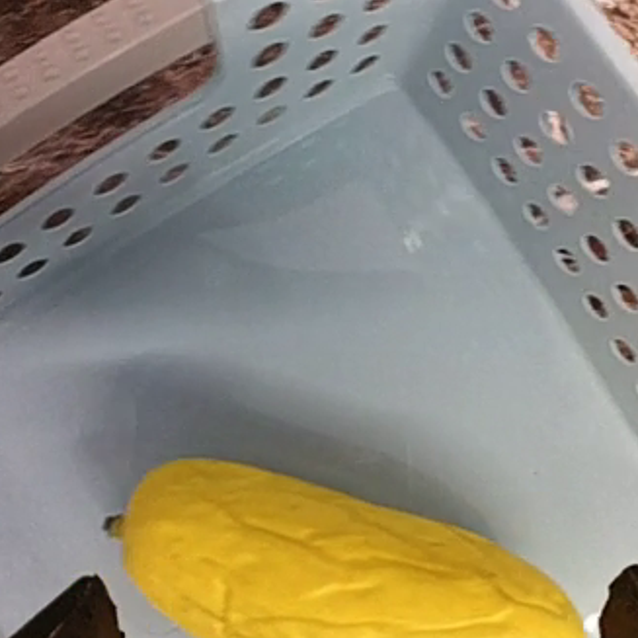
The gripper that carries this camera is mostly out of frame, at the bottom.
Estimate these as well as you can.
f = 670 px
[request] Looking at the image, is the basket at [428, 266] situated on the gripper's left or right?
[reply] Right.
[request] How far must you still advance to be level with the basket (inches)? Roughly is fine.
[reply] Roughly 4 in.
